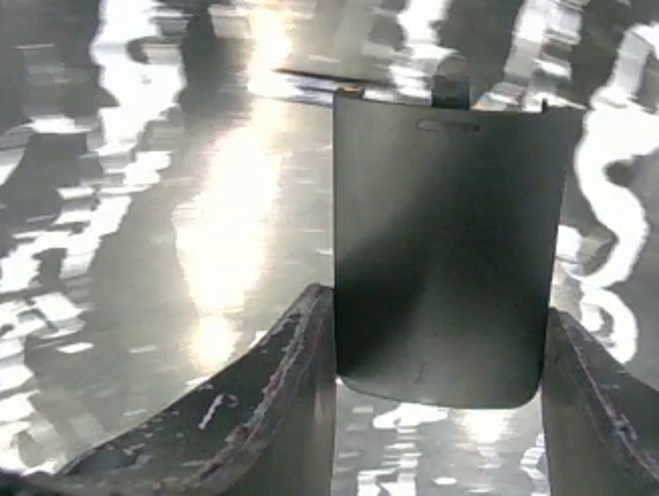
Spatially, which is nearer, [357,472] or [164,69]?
[164,69]

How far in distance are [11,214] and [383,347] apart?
214mm

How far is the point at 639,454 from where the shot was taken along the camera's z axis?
0.077m

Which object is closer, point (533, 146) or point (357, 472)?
point (533, 146)

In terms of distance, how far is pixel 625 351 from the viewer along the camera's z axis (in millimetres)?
266

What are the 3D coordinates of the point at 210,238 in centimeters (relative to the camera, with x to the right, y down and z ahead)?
(-4.2, -0.3, 29.6)

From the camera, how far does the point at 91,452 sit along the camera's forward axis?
0.085m

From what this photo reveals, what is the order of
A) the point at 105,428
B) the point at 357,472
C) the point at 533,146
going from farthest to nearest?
the point at 105,428 → the point at 357,472 → the point at 533,146

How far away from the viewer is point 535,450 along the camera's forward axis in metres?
0.285

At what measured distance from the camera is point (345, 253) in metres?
0.138

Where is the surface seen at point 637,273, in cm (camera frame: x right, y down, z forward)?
(10.5, 0.9, 25.7)

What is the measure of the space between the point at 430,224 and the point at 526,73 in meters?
0.137

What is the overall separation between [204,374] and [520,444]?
12.2 cm

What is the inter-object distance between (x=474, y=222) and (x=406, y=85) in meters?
0.139

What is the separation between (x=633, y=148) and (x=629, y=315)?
0.192 feet

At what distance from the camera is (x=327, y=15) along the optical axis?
263mm

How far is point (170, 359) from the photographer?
0.314 m

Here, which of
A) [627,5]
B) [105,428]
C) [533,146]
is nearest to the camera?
[533,146]

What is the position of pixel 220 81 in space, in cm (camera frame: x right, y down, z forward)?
(-3.6, -5.7, 27.9)

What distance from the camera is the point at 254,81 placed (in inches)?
10.84

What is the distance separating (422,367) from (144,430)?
2.56 inches

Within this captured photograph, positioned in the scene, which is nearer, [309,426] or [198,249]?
[309,426]

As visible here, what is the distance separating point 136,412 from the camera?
12.77 inches
